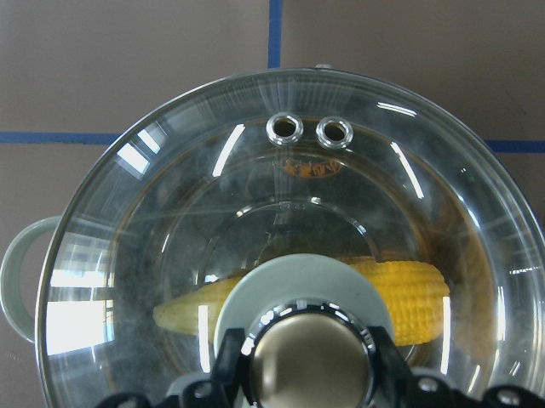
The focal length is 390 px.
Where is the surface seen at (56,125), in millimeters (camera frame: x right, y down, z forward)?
(-185, -64, 329)

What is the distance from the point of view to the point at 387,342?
14.0 cm

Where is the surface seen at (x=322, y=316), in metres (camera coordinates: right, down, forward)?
(0.016, 0.041, 0.138)

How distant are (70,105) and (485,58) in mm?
347

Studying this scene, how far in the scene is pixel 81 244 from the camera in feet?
0.687

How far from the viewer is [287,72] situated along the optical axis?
0.694ft

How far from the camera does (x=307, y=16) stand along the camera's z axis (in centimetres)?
32.7

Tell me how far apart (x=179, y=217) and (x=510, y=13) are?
0.314 m

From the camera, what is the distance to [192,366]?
0.770ft

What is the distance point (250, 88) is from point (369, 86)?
6.4 centimetres

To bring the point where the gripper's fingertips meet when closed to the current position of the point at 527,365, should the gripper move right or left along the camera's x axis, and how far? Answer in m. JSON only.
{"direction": "right", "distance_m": 0.107}

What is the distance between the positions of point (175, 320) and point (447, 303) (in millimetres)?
158

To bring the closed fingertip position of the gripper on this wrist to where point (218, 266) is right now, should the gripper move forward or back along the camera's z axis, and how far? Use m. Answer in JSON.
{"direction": "forward", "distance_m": 0.096}

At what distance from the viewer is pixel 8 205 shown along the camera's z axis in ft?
1.074

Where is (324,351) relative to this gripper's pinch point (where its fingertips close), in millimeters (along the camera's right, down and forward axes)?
(5, -8, -25)

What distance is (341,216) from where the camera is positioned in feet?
0.862

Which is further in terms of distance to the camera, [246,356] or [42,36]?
[42,36]

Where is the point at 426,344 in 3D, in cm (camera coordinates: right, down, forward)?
(8.5, 8.2, 22.5)

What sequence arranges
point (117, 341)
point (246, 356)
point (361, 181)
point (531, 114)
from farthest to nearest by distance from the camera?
point (531, 114)
point (361, 181)
point (117, 341)
point (246, 356)

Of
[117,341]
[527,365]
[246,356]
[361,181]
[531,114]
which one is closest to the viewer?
[246,356]

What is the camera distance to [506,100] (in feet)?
1.056

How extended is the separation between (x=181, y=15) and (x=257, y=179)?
177 millimetres

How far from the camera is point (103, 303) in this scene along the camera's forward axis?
0.217m

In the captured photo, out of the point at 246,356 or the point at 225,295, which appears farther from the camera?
the point at 225,295

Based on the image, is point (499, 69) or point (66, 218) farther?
point (499, 69)

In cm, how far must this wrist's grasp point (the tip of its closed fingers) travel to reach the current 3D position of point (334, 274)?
3.2

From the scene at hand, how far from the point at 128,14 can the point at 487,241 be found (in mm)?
322
